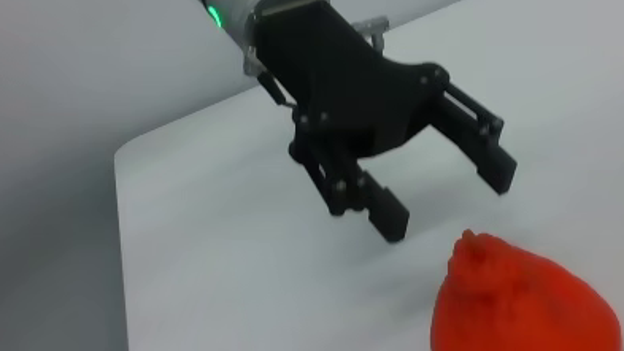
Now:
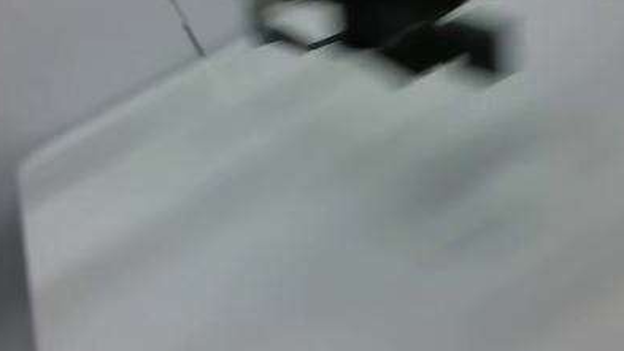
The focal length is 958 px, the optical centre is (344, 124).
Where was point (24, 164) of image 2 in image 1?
[118, 151]
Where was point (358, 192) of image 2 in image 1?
[448, 200]
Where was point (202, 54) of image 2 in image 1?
hidden
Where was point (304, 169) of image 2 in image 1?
[395, 175]
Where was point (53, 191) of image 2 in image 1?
[146, 178]
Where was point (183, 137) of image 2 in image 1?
[276, 138]
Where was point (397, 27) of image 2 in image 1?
moved
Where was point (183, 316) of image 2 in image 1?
[268, 299]
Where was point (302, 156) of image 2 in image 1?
[394, 163]
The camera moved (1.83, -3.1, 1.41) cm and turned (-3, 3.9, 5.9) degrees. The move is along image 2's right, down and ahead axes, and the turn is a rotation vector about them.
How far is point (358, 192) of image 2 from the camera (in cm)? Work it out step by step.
Same point in image 1: (448, 200)
Lens distortion: small
Corrected for the turn = (448, 200) rotated by (3, -3.9, -5.9) degrees = (387, 142)
Parallax in y = 142 - 192 = -50 px
Pixels from centre = 142 - 124 = 18 px
Depth = (focal length * move down - pixels from centre * move ahead) / parallax = (958 * (-3.1) - 18 * 1.41) / (-50) = (-2969.8 - 25.38) / (-50) = -2995.18 / (-50) = 59.9 cm
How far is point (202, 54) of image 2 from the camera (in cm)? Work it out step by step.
Same point in image 1: hidden, so can't triangulate
Depth ≈ 91.4 cm
